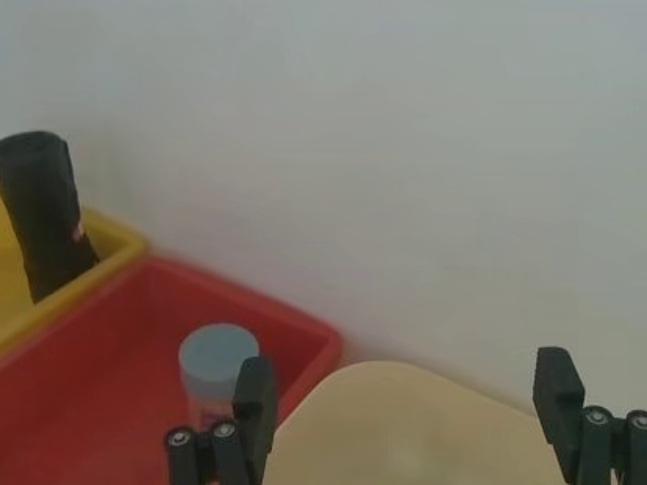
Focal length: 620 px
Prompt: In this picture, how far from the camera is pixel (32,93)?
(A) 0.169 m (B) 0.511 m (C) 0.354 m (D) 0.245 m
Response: B

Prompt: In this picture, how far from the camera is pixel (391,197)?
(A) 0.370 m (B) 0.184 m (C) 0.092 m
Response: A

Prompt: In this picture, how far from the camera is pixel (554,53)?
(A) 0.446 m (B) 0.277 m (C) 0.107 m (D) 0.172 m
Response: B

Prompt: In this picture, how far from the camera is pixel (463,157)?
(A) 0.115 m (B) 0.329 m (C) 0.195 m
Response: B

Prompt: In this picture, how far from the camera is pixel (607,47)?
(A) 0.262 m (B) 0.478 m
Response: A

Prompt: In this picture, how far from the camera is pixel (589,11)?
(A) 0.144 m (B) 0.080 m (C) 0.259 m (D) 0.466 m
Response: C

